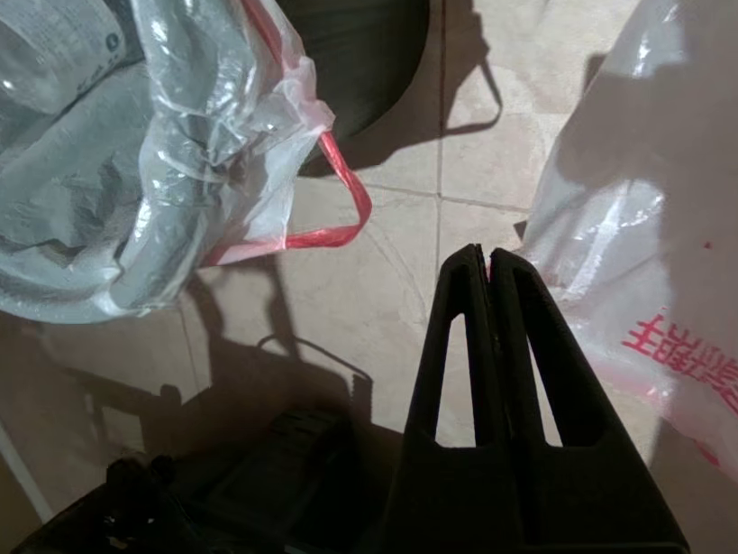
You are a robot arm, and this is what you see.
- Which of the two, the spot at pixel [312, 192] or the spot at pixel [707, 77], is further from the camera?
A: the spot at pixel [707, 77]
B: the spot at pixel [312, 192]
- B
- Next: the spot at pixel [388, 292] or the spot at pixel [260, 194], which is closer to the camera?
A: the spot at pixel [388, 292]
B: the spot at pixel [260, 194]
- B
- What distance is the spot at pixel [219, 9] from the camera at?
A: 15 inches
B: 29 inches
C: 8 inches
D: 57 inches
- C
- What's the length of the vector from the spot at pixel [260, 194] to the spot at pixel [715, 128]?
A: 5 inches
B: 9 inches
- B
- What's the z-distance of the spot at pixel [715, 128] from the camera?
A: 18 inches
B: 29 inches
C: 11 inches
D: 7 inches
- C
